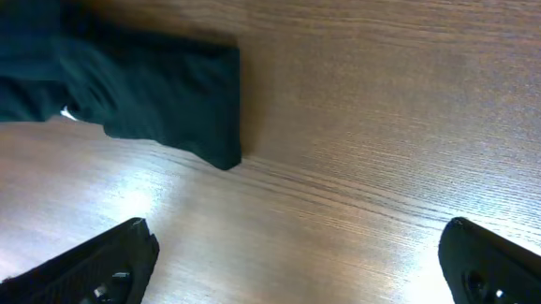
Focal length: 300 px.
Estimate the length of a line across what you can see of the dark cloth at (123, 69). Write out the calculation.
Real size ≈ 12.5 cm
Opposite edges: (109, 135), (132, 29)
Size in the image = sqrt((132 - 109)^2 + (135 - 29)^2) = 108 px
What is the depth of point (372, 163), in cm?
30.5
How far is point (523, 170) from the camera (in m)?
0.268
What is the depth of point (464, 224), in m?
0.083
